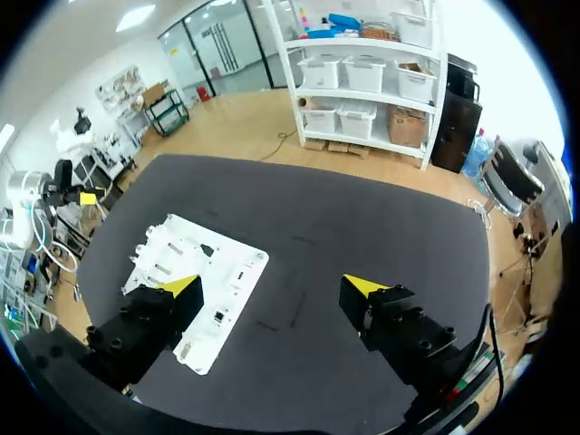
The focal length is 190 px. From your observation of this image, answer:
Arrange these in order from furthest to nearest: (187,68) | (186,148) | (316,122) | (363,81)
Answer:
(187,68)
(186,148)
(316,122)
(363,81)

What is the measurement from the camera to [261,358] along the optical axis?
23.0cm

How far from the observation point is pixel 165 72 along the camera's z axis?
2.722m

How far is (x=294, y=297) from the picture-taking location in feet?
0.921

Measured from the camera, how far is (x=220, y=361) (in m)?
0.232

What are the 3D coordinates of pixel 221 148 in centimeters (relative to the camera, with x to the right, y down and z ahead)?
(-62.0, -68.4, 191.9)

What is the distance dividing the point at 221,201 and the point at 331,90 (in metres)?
1.148

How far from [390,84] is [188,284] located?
1576 mm

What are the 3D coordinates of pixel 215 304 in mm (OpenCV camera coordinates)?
(-110, 160, 288)

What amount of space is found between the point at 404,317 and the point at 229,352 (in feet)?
0.959

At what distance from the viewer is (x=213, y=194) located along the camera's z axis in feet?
1.524

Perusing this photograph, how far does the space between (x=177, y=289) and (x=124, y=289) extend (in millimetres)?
460

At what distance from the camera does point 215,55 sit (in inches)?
95.48

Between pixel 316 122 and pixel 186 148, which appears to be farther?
pixel 186 148

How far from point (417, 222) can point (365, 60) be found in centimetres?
127.3

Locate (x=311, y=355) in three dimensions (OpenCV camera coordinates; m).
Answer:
(0.047, 0.211, 0.220)

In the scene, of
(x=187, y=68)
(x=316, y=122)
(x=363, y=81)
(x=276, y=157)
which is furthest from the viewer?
(x=187, y=68)

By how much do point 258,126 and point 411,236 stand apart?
6.729ft

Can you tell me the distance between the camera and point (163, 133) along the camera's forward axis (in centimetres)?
267.3

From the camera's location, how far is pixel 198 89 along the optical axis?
9.680 feet

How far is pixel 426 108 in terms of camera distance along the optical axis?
2.715ft

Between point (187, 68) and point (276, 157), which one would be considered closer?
point (276, 157)
